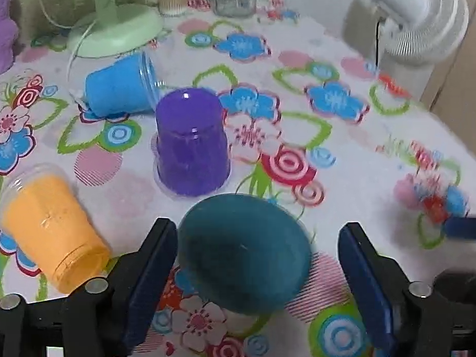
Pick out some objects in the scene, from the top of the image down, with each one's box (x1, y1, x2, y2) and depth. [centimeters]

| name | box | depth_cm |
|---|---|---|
| blue cup | [84, 52, 161, 118] | 30.3 |
| purple cup | [156, 88, 230, 197] | 24.5 |

